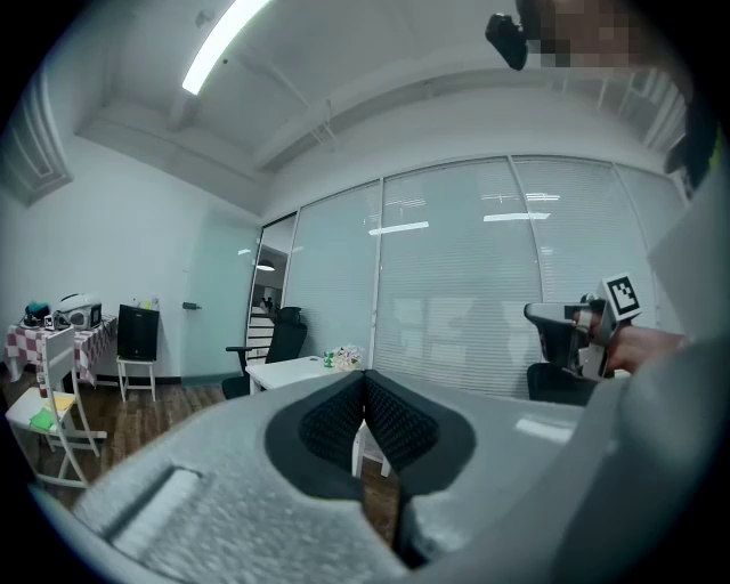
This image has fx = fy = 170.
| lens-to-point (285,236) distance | 2.18 m |
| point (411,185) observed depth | 1.30 m |
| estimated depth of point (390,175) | 1.39 m |
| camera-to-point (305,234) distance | 1.83 m |
